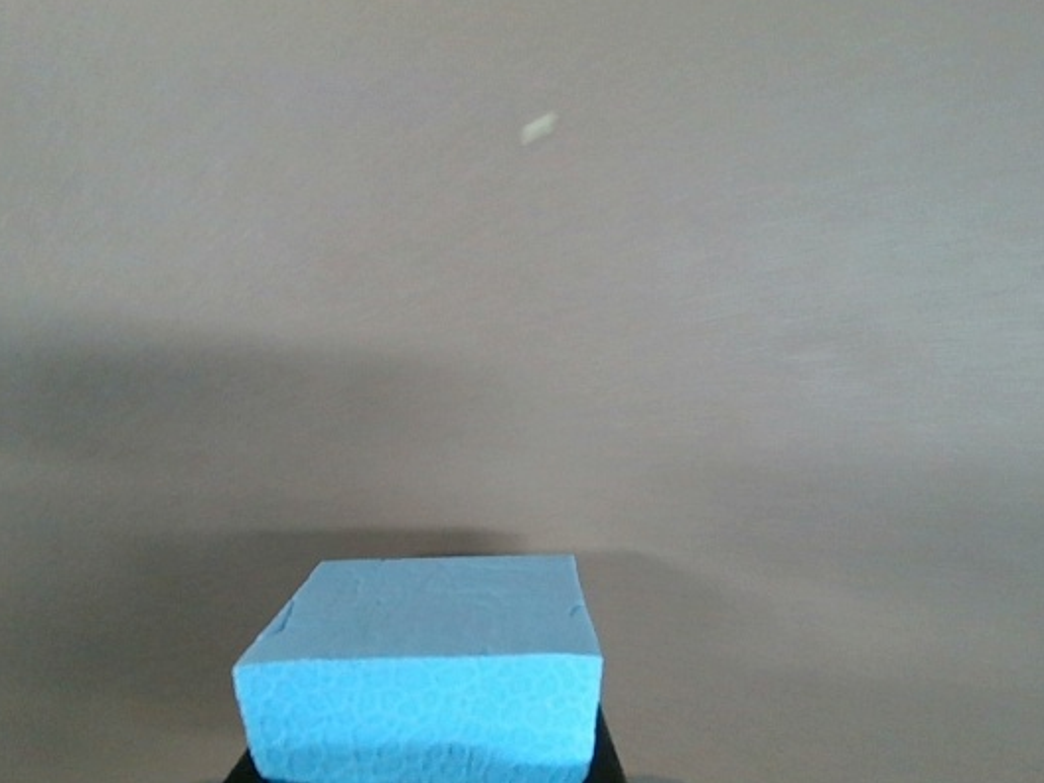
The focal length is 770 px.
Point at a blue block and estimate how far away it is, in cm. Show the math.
Location: (419, 693)
Edge pixels: (250, 747), (592, 740)
Size in pixels = √((592 − 250)² + (747 − 740)²) = 342 px
Physical size ≈ 5.6 cm
Distance = focal length × physical size ÷ size in pixels = 770 × 5.6 ÷ 342 = 12.6 cm
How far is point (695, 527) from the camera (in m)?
0.210
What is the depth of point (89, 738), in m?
0.228
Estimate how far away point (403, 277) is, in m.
0.204
